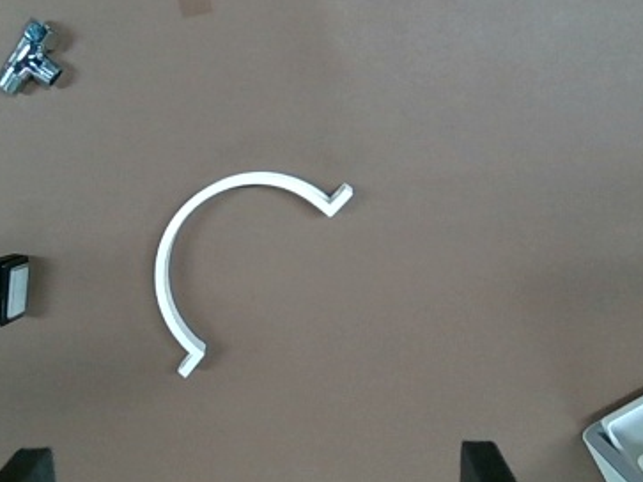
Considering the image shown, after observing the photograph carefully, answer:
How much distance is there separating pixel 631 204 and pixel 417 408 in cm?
24.6

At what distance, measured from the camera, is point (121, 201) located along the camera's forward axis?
53.9 cm

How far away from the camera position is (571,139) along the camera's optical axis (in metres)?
0.56

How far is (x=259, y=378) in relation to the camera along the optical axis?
572mm

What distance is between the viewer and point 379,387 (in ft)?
1.91

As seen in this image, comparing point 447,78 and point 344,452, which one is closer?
point 447,78

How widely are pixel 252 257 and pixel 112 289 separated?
0.12 meters

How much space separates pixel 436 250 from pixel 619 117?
0.604 ft

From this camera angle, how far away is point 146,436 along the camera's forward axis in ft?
1.88

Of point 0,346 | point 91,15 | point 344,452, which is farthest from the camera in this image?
point 344,452

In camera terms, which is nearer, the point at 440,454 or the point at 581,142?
the point at 581,142

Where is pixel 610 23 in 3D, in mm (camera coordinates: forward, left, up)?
(545, -232, 174)

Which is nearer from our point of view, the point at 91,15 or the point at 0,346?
the point at 91,15

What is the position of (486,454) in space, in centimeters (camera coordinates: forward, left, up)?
(14.6, -3.4, -4.4)

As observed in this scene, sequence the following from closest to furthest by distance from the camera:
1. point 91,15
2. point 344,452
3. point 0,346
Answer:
1. point 91,15
2. point 0,346
3. point 344,452

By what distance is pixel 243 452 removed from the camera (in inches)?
22.93

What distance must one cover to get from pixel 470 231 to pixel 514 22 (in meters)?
0.17

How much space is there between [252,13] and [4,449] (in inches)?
16.02

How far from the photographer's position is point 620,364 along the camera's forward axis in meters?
0.59

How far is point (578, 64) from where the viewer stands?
549mm

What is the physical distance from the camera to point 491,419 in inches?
23.39

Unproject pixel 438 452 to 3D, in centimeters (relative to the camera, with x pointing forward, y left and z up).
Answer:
(59.6, -9.9, -17.9)

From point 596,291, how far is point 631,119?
0.14 meters
